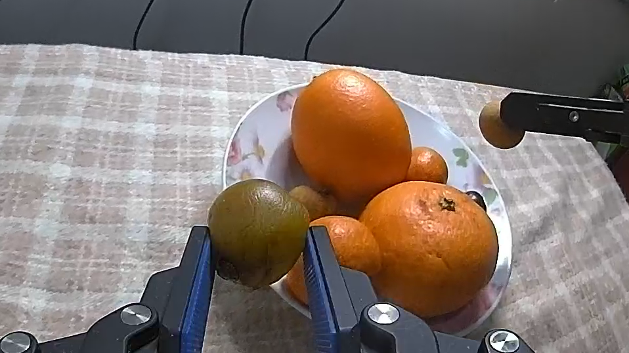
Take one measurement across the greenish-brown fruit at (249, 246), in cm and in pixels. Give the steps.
True size ≈ 3.2 cm
Edges: (237, 283), (272, 182)
Size in the image = √((272 - 237)² + (283 - 182)²) = 107 px
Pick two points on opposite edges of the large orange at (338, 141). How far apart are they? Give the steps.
True size ≈ 6.3 cm
Edges: (300, 168), (397, 103)
Size in the image = √((397 - 300)² + (168 - 103)²) = 117 px
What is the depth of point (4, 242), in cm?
17.1
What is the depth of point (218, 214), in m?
0.117
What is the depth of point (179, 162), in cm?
23.8
